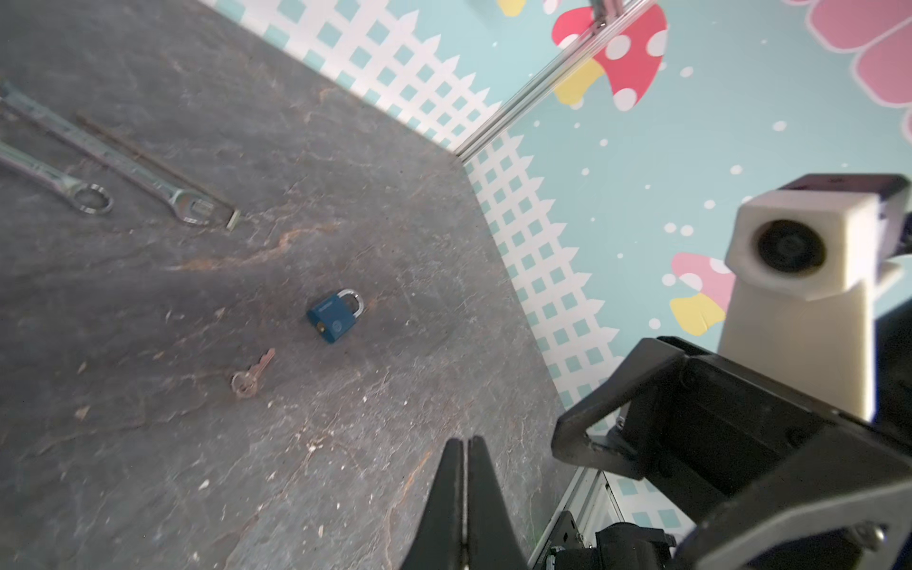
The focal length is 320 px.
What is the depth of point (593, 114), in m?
0.70
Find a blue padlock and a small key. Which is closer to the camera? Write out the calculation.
Blue padlock: at (330, 315), depth ≈ 31.4 cm
Small key: at (245, 381), depth ≈ 24.4 cm
Comparison: 24.4 < 31.4
Closer to the camera: small key
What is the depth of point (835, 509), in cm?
8.9
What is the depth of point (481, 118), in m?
0.80
